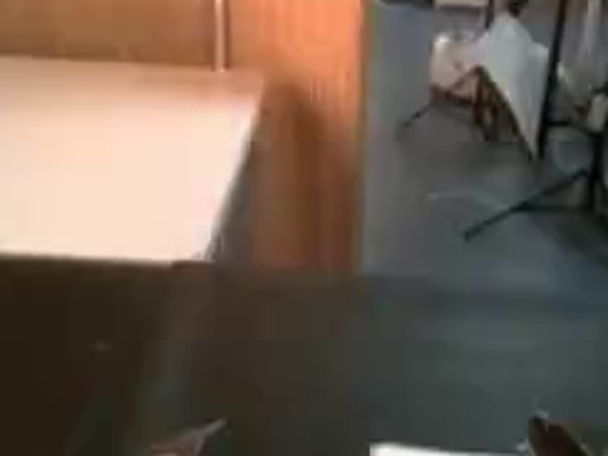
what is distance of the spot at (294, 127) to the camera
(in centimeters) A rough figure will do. 113 centimeters
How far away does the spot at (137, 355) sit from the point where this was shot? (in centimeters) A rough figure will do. 52 centimeters
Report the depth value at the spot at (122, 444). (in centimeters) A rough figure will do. 44 centimeters
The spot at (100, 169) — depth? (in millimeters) 803 millimeters
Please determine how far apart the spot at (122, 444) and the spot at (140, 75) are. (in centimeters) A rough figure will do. 76 centimeters
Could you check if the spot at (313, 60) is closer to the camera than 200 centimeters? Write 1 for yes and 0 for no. 1
